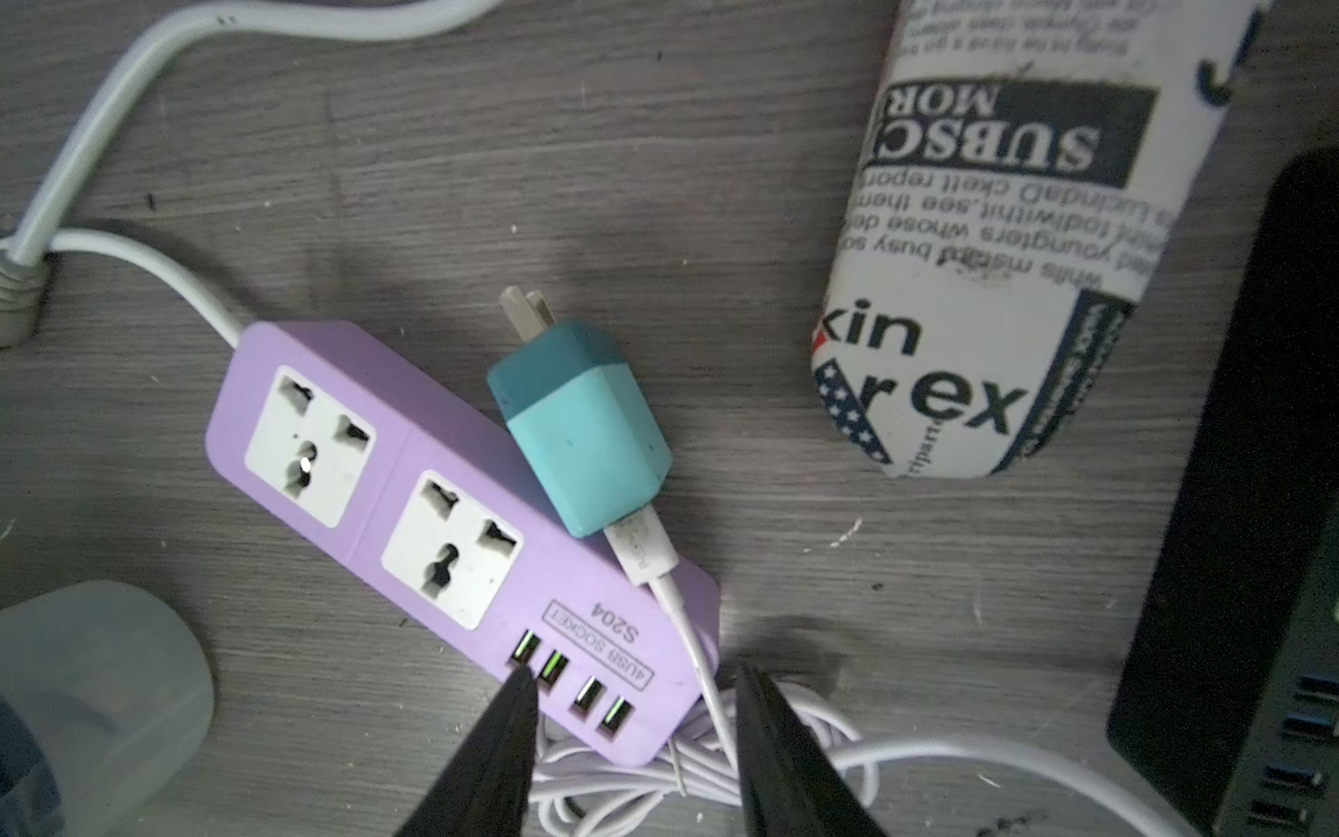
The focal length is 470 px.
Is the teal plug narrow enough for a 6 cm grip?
Yes.
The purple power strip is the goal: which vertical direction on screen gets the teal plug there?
Down.
